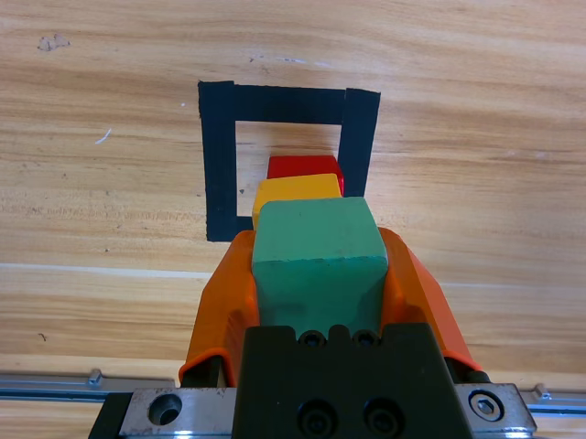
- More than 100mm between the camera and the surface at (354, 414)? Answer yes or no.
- no
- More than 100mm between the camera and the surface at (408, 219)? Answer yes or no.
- yes
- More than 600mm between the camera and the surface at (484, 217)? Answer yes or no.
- no
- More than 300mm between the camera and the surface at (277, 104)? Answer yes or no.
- no
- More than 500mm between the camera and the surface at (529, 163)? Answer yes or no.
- no
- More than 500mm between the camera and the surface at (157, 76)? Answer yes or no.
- no
